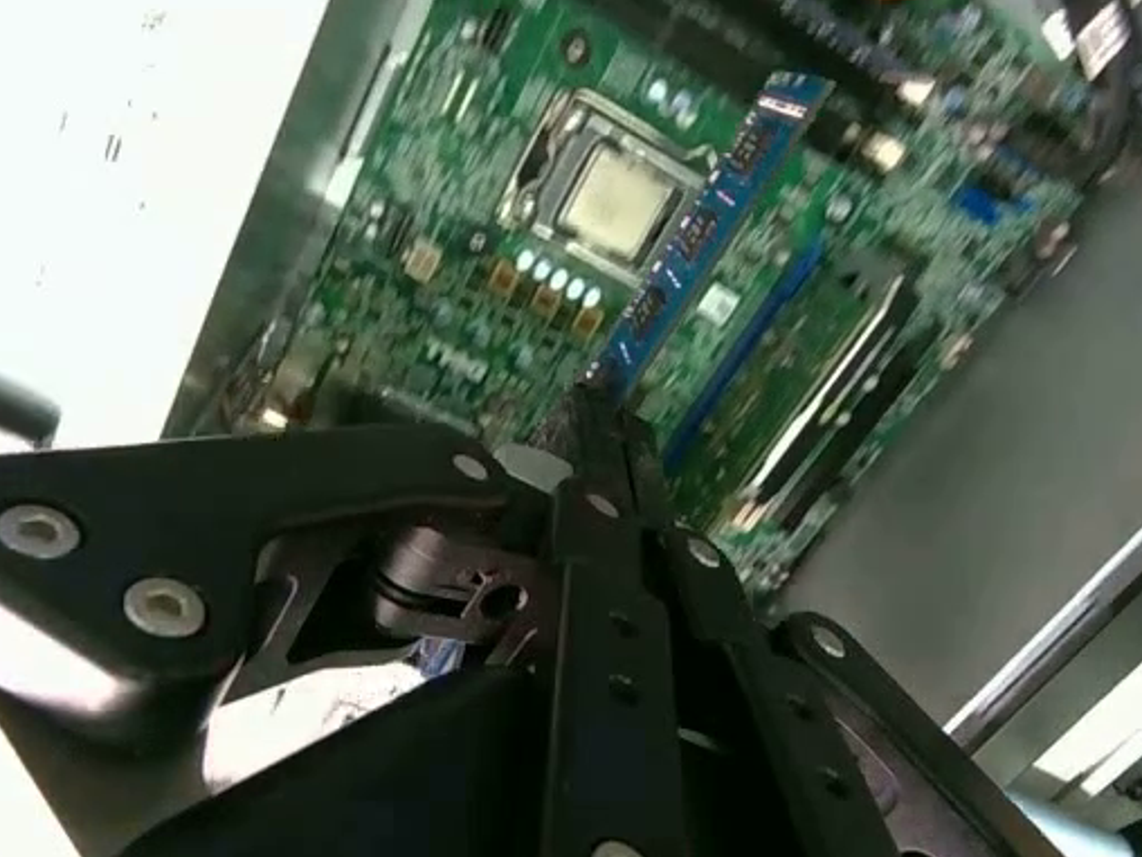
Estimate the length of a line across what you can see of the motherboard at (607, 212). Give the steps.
Real size ~ 25.7 cm
Opposite edges: (353, 135), (981, 327)
Size in pixels = sqrt((981 - 353)**2 + (327 - 135)**2) = 657 px
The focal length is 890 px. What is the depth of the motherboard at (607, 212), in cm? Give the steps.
Distance = focal length * real size / size in pixels = 890 * 25.7 / 657 = 34.8 cm
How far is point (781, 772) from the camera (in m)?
0.085
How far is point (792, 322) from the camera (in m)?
0.326
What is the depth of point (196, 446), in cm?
9.5
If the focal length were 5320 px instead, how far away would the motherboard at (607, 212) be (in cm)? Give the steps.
Distance = focal length * real size / size in pixels = 5320 * 25.7 / 657 = 208.1 cm
